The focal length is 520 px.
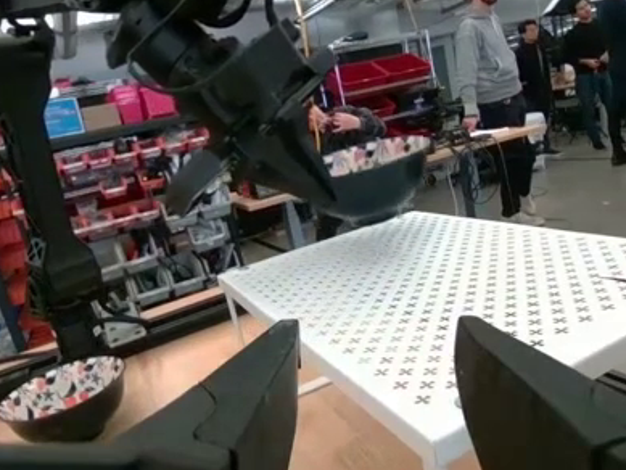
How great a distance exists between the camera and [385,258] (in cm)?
41.1

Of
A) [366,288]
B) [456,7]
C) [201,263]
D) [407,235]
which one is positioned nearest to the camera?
[366,288]

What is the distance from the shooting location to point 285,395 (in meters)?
0.09

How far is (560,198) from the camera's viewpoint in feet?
12.67

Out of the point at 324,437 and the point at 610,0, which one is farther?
the point at 610,0

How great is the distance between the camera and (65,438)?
48.8cm

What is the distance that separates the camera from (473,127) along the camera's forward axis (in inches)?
121.59

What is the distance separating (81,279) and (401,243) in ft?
1.42

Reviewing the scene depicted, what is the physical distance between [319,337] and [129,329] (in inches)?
20.81

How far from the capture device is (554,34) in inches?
171.24

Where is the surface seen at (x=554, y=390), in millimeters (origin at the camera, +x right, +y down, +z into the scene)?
(34, 22, 71)

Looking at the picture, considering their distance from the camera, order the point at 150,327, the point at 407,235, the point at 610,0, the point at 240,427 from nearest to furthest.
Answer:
the point at 240,427
the point at 407,235
the point at 150,327
the point at 610,0

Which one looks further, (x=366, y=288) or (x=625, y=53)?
(x=625, y=53)

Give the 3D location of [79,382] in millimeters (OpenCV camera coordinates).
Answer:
(-250, 158, 559)

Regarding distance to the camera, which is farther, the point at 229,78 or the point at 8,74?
the point at 8,74

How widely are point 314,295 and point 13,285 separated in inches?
105.43

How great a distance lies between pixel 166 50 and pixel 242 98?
0.07 metres

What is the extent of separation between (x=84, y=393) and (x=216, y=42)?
38.8 cm

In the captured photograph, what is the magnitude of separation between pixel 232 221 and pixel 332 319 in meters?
2.24

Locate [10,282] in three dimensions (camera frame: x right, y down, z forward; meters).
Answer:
(-1.487, 0.235, 2.583)

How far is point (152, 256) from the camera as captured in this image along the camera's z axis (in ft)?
7.83

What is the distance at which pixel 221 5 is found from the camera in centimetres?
37.2

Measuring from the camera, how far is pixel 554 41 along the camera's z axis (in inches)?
164.82
